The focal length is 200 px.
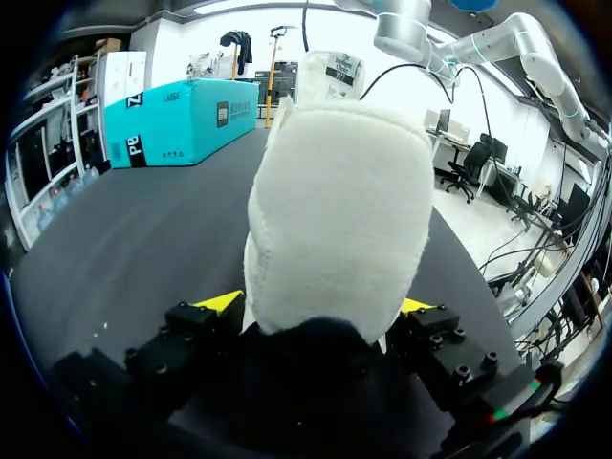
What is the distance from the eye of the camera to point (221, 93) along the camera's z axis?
321 mm

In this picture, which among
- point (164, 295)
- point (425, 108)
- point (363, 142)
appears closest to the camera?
point (363, 142)

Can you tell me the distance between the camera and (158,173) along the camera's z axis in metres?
0.272

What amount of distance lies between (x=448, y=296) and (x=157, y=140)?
1.574 feet

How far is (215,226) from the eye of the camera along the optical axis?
18.3 cm

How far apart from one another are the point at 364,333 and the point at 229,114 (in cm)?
48.7

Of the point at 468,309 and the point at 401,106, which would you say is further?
the point at 401,106

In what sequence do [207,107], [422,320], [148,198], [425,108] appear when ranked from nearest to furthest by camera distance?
[422,320] → [148,198] → [207,107] → [425,108]

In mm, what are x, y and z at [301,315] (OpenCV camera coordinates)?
(-4, 31, 62)

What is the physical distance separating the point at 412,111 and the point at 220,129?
331.9 cm

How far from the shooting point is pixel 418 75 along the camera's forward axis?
7.301 ft

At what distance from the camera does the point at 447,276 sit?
6.39 inches

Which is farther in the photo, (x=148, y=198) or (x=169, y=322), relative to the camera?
(x=148, y=198)

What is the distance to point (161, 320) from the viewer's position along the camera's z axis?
0.094 metres

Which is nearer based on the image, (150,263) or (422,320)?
(422,320)

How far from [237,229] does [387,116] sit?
0.169 m

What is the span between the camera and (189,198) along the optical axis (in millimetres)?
219

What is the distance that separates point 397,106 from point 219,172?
10.716 ft

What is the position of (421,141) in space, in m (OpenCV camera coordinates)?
(0.031, -0.023, 0.048)

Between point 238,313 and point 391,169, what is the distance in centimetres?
10.0

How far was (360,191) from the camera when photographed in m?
0.050

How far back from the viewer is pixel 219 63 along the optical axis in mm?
2073

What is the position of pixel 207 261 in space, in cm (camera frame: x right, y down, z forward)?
(-8.6, 3.2, 14.6)
